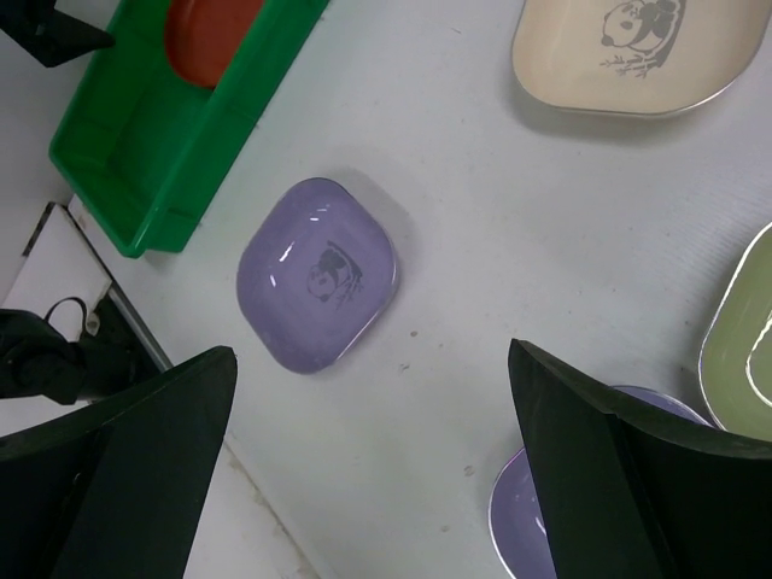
Lateral alignment with the light green plate at pixel 736,356: which direction should the gripper move? Right
Which way along the image's horizontal axis does the light green plate at pixel 736,356 need to go to meet the lavender plate at pixel 317,268? Reply with left or right. Left
To place the light green plate at pixel 736,356 at the lavender plate at pixel 317,268, would a person move it down or up in the picture? Up
Can you tell me whether moving the gripper 0.03m forward would bring its fingertips beyond the light green plate at pixel 736,356? No
Would getting the light green plate at pixel 736,356 to the lavender plate at pixel 317,268 involve moving it closer to the camera or farther from the camera? Farther
